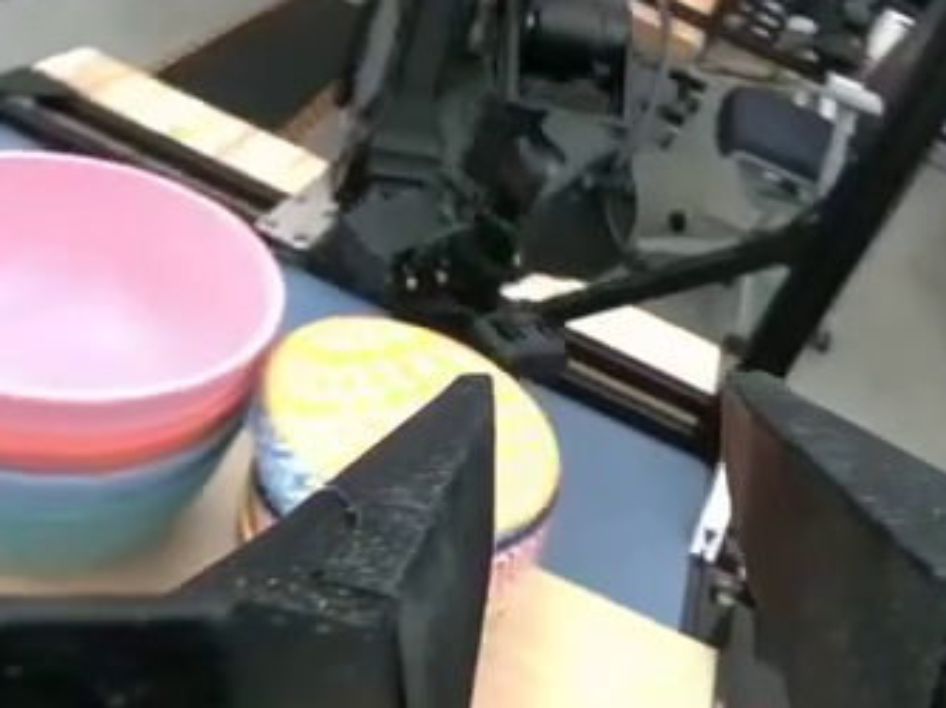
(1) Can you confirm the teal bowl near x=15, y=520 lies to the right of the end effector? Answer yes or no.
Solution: no
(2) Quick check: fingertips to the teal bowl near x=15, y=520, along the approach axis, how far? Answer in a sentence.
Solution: The fingertips would come level with the teal bowl near x=15, y=520 after a forward move of 15.5 cm.
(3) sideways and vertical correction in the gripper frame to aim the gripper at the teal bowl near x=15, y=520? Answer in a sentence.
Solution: The sideways and vertical offset from the gripper's axis to the teal bowl near x=15, y=520 is 18.0 cm to the left and 12.9 cm down.
